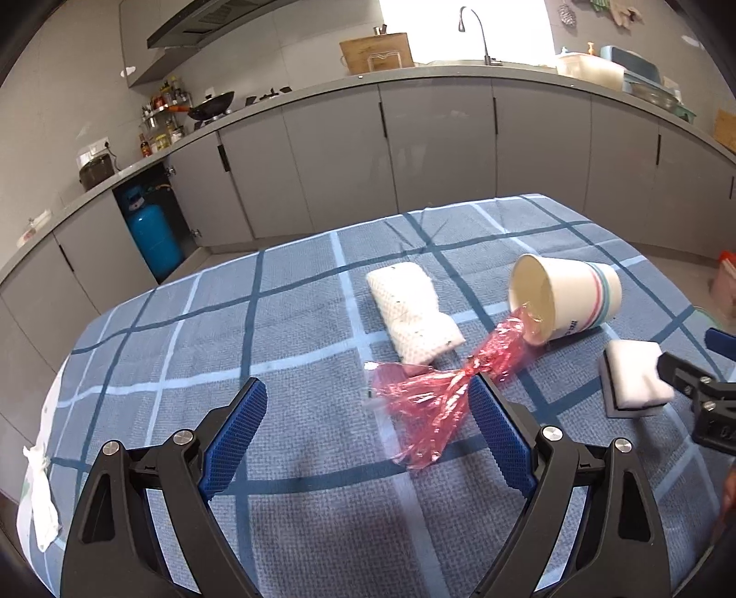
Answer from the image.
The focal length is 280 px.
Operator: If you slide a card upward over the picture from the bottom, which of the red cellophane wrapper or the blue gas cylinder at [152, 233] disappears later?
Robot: the blue gas cylinder
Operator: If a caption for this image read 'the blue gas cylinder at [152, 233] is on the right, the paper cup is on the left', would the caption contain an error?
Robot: yes
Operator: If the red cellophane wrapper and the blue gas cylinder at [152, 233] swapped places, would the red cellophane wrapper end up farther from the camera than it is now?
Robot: yes
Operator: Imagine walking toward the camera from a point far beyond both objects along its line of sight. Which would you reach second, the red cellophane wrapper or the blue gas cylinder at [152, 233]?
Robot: the red cellophane wrapper
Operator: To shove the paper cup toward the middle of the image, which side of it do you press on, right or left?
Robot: right
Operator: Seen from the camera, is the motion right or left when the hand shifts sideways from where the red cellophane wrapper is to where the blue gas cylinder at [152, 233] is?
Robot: left
